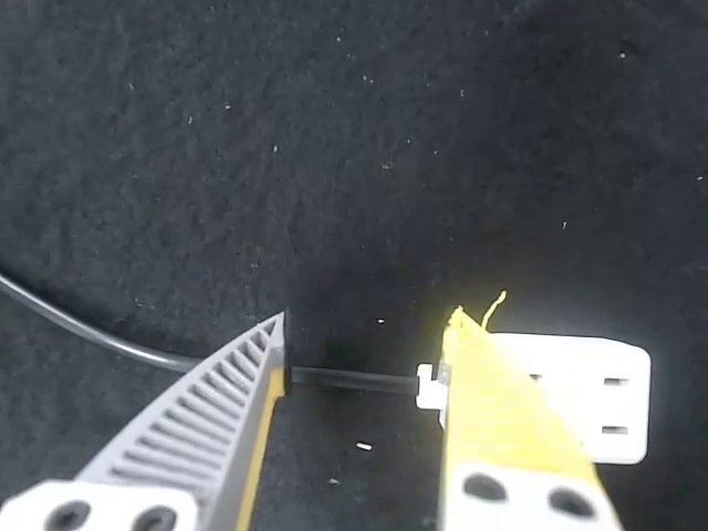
Q: Find the distance between the white outlet socket at (592,399) and the camera.
A) 5.0in
B) 2.9in
C) 8.6in
D) 14.7in
A: A)
Q: Report the depth value at the spot at pixel (648,276).
A) 5.8in
B) 21.2in
C) 11.1in
A: A)
Q: Tell me the distance between the spot at pixel (426,513) and the spot at pixel (58,95).
A) 11.2in
B) 20.6in
C) 6.1in
A: C)
